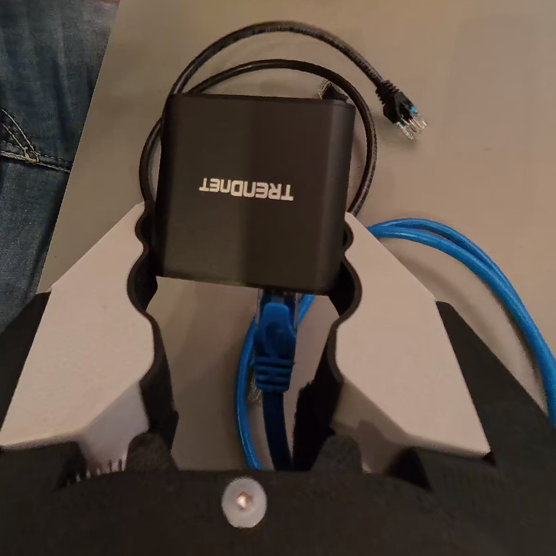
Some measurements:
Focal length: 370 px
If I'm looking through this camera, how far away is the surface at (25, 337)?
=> Its depth is about 7.5 cm.
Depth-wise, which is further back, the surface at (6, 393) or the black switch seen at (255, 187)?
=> The black switch seen at (255, 187) is farther.
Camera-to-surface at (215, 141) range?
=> Roughly 9.6 cm.
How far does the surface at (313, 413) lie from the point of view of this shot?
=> Around 18.9 cm.
